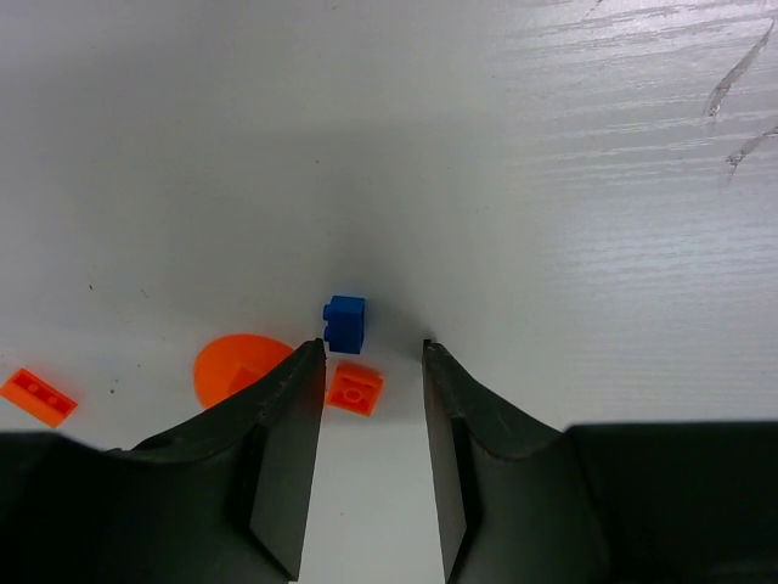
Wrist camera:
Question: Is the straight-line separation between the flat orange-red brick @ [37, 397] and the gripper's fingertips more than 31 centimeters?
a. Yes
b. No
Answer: b

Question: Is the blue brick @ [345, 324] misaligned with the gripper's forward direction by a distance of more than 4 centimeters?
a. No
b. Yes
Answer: a

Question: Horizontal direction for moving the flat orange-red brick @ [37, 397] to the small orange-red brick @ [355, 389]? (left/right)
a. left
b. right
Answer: b

